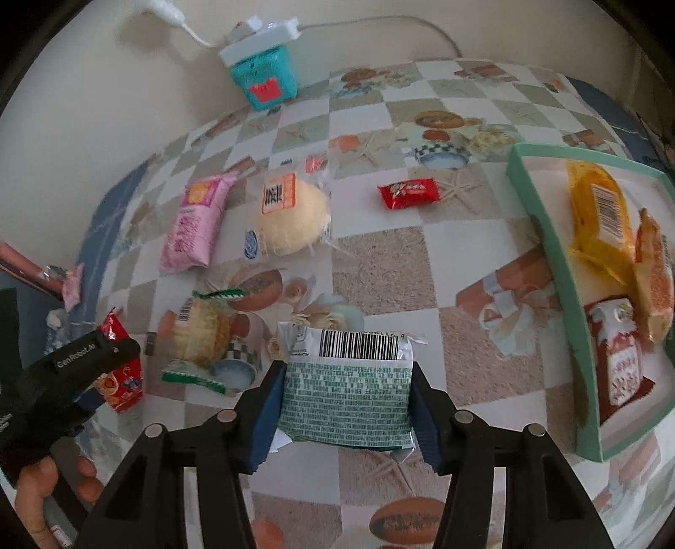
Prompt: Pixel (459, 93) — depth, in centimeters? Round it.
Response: 22

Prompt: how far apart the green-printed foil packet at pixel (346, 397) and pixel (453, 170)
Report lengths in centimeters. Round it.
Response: 19

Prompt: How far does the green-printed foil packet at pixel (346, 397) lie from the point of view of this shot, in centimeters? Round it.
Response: 10

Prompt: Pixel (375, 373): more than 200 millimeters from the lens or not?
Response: nope

